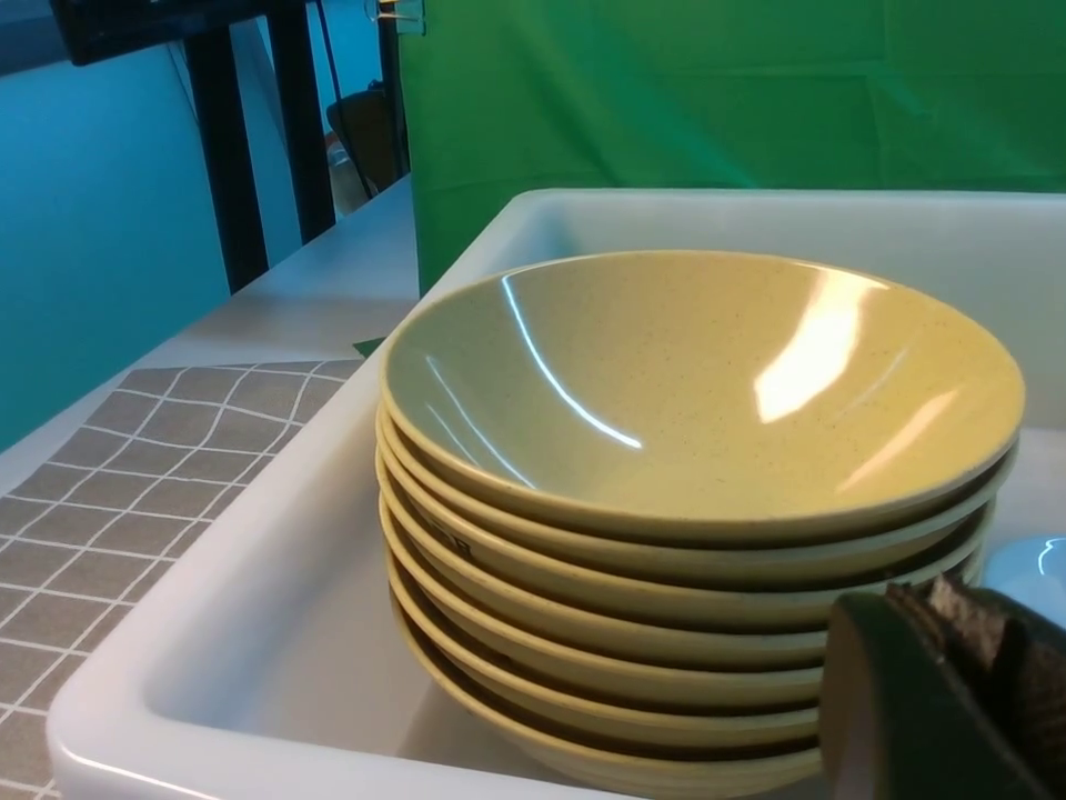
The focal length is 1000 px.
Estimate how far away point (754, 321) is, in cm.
45.1
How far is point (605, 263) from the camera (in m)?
0.469
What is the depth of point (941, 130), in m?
0.637
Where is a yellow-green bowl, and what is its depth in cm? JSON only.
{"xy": [691, 398], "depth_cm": 44.9}
